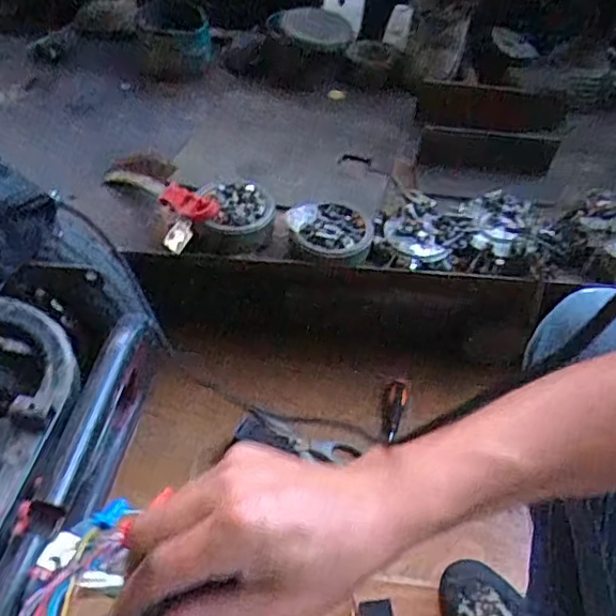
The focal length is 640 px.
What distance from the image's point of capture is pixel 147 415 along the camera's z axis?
880 millimetres

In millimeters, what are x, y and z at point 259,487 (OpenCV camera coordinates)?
(-23, 86, 308)

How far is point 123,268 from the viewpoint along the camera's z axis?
2.260ft

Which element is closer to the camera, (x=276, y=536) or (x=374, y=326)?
(x=276, y=536)

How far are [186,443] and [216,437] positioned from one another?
0.042 meters

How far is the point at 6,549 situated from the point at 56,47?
946 millimetres

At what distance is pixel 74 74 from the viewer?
1.135 meters

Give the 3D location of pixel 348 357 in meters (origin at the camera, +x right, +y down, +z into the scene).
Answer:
(0.056, 0.070, 0.898)

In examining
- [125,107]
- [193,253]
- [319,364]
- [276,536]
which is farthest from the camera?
[125,107]

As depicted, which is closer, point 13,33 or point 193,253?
point 193,253

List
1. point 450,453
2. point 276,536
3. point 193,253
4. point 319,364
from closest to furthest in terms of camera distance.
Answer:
point 276,536 → point 450,453 → point 193,253 → point 319,364

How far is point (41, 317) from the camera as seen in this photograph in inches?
23.46

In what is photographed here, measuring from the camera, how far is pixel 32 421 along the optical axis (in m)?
0.511

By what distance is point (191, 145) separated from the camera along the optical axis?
42.97 inches

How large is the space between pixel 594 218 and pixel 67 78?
89.9 cm

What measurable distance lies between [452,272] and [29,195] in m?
0.493

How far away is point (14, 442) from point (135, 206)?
0.456m

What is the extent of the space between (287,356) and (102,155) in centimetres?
53.6

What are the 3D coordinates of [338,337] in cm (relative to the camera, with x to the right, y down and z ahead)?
(4.2, 4.1, 88.2)

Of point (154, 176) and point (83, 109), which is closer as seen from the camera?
point (154, 176)

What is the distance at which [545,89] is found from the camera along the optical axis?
3.726 ft

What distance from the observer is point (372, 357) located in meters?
0.895

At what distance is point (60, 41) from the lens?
1123 millimetres
